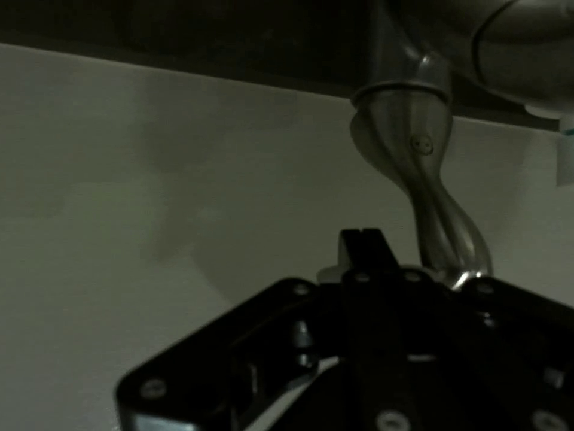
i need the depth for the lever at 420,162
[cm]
approx. 18.7cm
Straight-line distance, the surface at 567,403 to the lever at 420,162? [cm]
approx. 12.7cm
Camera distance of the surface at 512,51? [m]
approx. 0.114m
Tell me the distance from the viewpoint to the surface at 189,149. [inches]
approx. 12.2in
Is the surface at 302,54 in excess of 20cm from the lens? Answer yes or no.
yes
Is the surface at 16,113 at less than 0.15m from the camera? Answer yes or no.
no
